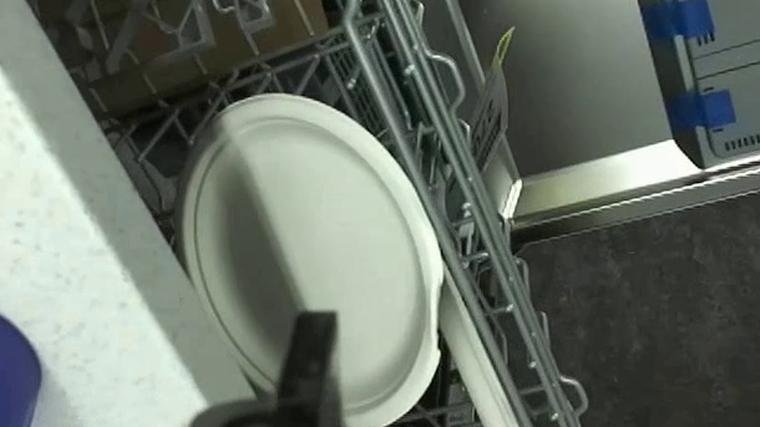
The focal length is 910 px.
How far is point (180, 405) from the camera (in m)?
0.29
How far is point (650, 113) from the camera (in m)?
0.94
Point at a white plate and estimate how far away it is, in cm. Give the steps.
Position in the image: (305, 238)
Opposite edges: (226, 108), (407, 411)
Size in the image = sqrt((407 - 226)^2 + (411 - 108)^2) = 353 px
Real size: about 17.4 cm
Distance from the camera = focal length * real size / size in the image = 910 * 17.4 / 353 = 44.9 cm
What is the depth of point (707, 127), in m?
0.90
